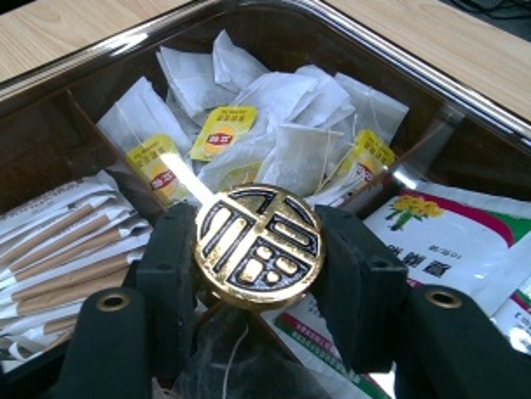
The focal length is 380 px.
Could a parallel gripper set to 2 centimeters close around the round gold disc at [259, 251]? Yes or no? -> No.
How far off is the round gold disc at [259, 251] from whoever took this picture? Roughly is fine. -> Looks like 9 centimeters.
